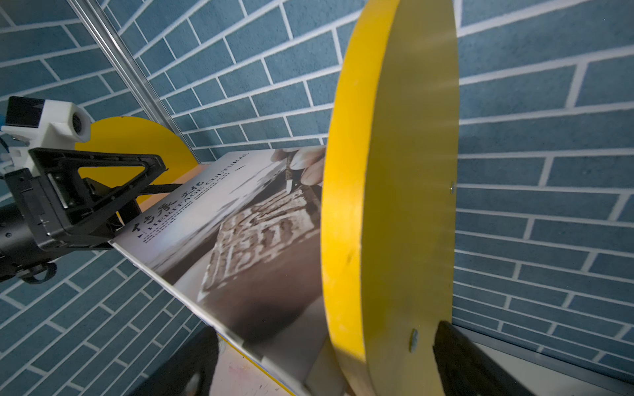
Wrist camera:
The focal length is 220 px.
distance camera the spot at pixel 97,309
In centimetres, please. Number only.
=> 50.2
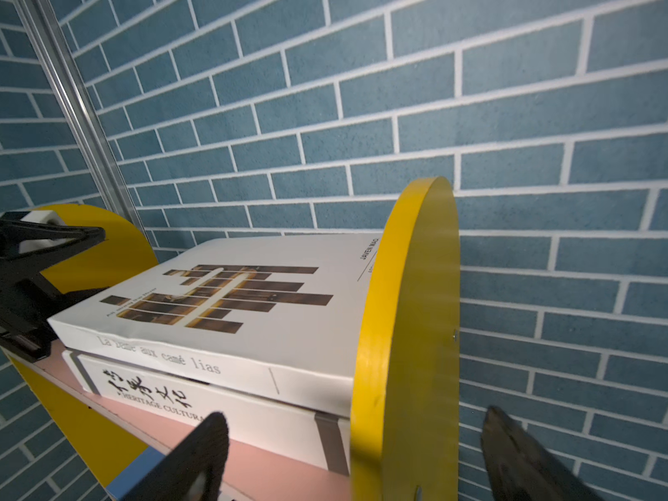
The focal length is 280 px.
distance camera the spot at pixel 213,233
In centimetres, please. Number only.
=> 52.2
